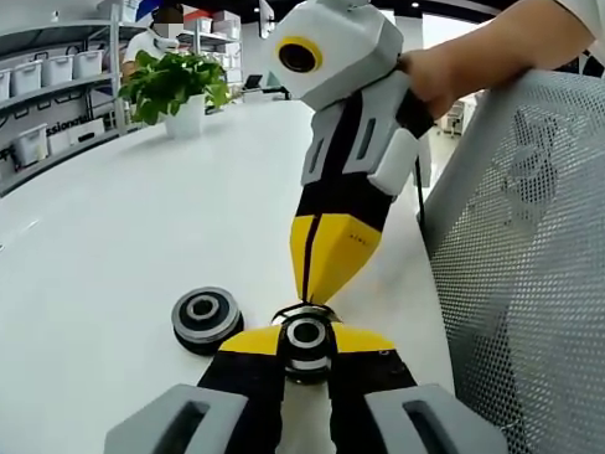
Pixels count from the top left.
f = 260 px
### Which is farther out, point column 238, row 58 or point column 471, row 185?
point column 238, row 58

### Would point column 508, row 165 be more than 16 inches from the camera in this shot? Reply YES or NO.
NO

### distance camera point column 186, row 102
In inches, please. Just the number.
25.8

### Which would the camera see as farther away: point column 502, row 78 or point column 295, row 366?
point column 502, row 78

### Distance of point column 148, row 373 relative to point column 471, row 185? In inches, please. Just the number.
11.5

